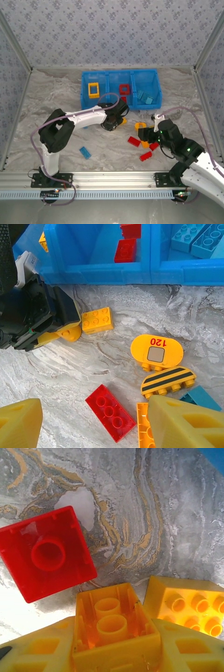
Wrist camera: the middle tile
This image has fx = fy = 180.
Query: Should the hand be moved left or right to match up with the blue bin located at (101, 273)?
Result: right
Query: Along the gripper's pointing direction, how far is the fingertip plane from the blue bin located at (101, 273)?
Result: about 235 mm
